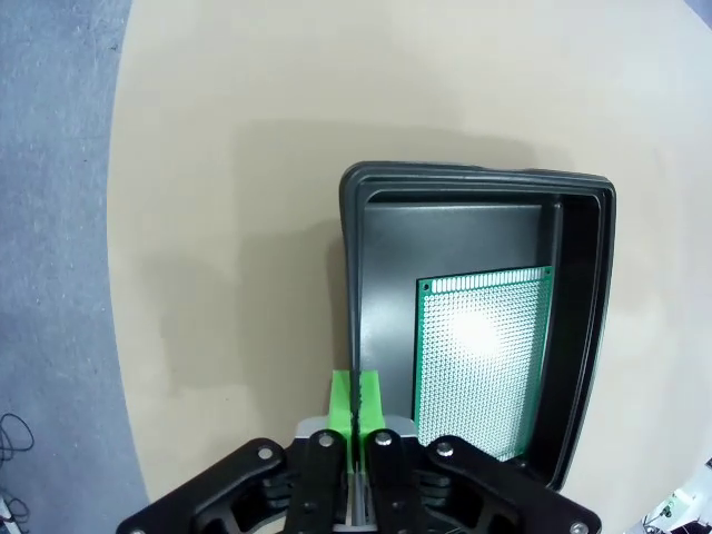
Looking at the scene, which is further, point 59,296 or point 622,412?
point 59,296

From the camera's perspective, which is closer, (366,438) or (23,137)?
(366,438)

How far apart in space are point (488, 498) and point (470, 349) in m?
0.092

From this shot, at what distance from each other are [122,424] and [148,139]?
1.136m

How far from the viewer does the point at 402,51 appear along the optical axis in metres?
0.157

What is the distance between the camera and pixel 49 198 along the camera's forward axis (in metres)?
0.804

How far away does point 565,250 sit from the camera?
173 millimetres

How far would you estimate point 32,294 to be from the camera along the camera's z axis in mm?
828

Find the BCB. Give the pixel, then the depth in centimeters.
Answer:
(481,354), 17.5 centimeters

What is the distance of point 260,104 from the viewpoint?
144 millimetres

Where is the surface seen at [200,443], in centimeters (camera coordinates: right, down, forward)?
(-7.0, 7.7, 16.0)

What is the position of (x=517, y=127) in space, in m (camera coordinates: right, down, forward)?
(0.081, -0.073, 0.181)

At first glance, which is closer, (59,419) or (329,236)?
(329,236)

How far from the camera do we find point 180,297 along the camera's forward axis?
147mm

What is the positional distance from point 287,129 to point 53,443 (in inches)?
51.76

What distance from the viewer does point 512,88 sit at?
177mm

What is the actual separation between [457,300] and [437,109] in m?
0.085

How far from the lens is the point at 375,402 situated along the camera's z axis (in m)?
0.127
